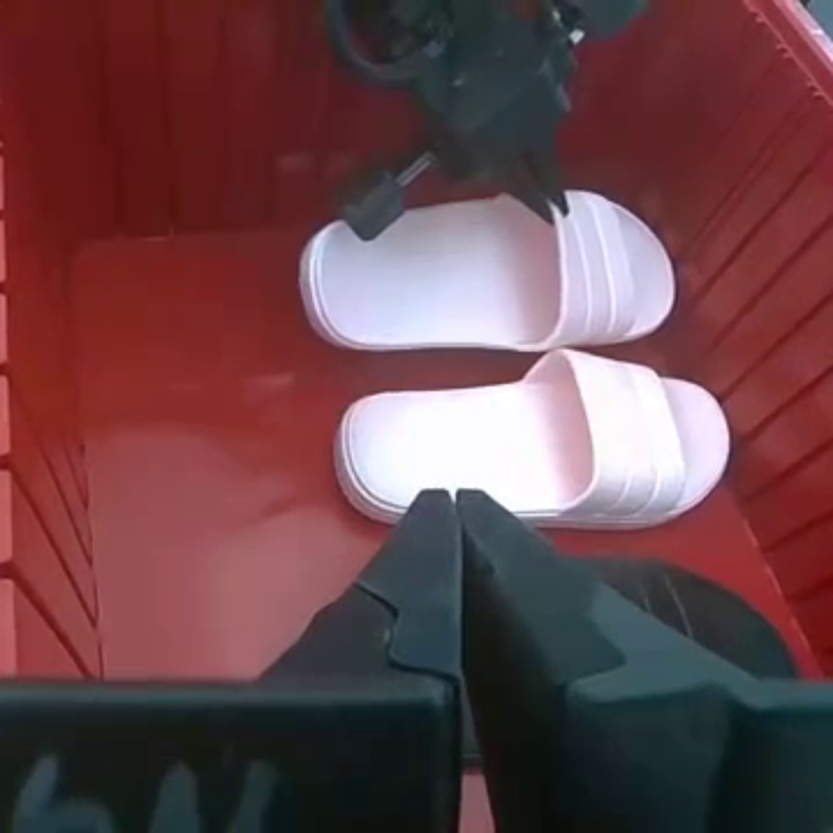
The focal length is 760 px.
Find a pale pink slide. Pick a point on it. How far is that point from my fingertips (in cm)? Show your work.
Where the fingertips would meet: at (441, 543), depth ≈ 10.9 cm
Pale pink slide: at (475, 276), depth ≈ 47.3 cm
Ahead = object depth - fingertip depth = 47.3 - 10.9 = 36.4 cm
Right of the fingertips ≈ 5.7 cm
Down from the fingertips ≈ -10.5 cm
Distance = √(ahead² + right² + down²) = √(36.4² + 5.7² + (-10.5)²) = 38.3 cm
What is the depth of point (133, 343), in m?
0.46
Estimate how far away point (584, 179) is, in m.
0.56
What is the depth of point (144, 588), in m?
0.39
